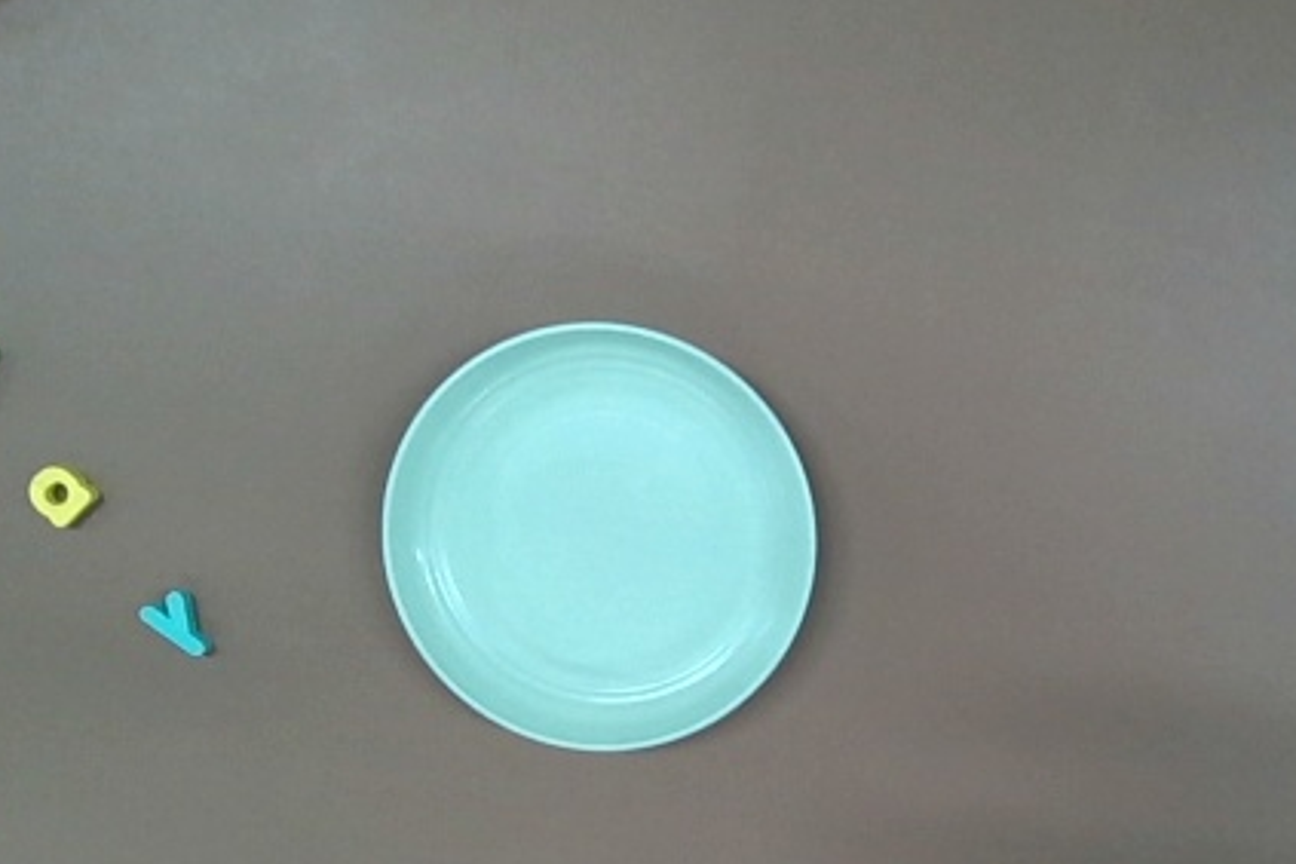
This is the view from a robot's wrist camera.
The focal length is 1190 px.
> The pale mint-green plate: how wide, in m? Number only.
0.199
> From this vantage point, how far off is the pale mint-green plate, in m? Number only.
0.561
